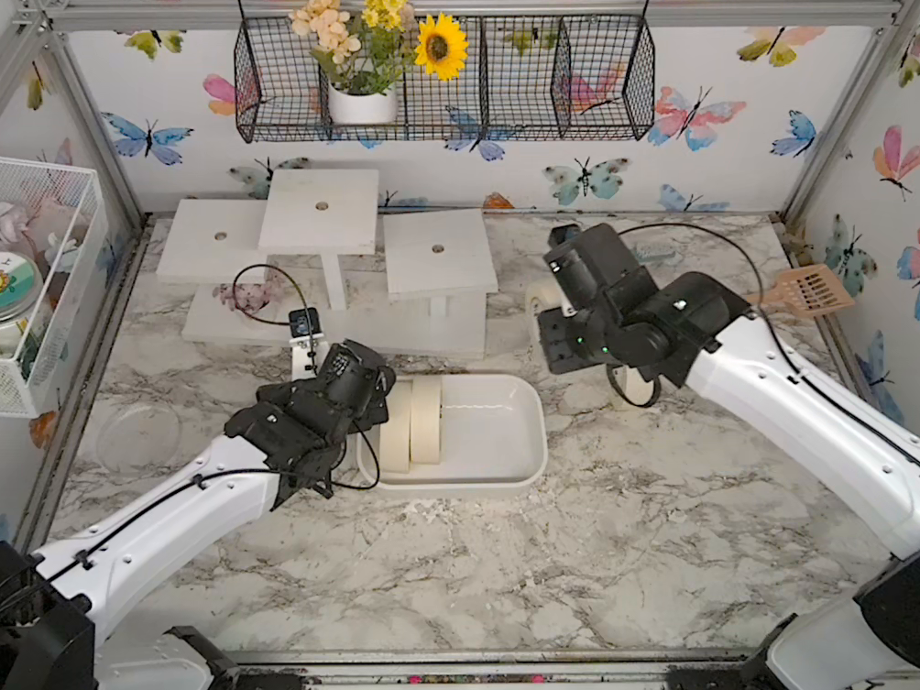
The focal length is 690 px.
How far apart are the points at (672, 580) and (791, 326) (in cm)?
46.7
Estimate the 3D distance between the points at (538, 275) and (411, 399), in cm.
38.3
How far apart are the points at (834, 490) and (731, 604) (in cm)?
42.8
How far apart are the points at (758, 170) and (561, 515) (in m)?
0.71
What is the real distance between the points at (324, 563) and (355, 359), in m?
0.36
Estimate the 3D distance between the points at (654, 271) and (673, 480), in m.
0.37
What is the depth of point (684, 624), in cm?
81.7
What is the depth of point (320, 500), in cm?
90.9
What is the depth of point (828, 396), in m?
0.48
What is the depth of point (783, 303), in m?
1.10
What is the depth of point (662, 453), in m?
0.95
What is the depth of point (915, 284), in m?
0.96
